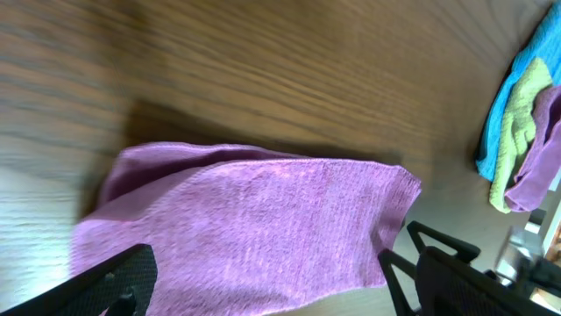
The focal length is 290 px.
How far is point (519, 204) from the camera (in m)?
0.515
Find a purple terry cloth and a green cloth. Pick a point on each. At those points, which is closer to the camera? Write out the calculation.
Purple terry cloth: at (267, 225), depth ≈ 22.3 cm
Green cloth: at (519, 126), depth ≈ 42.8 cm
Depths: 22.3 < 42.8
Closer to the camera: purple terry cloth
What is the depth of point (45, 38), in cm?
13.2
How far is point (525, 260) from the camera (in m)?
0.239
